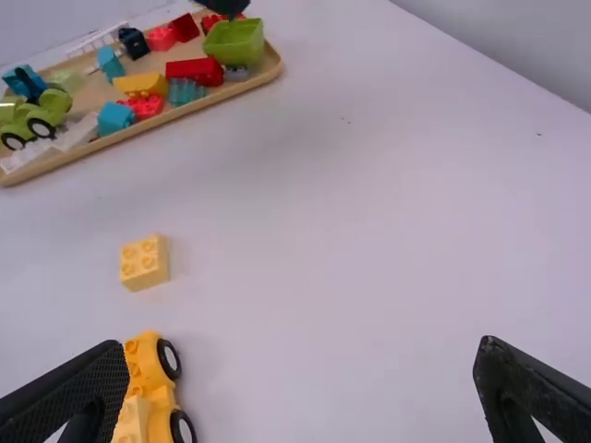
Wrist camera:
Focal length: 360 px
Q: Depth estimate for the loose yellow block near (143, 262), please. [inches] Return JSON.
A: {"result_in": 11.0}
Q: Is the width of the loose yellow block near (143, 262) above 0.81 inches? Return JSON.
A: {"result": true}
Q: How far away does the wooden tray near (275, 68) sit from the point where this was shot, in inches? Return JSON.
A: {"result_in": 17.2}
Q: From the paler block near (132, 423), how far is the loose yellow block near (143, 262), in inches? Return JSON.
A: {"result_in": 4.8}
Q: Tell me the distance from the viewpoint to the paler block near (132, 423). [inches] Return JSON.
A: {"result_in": 7.5}
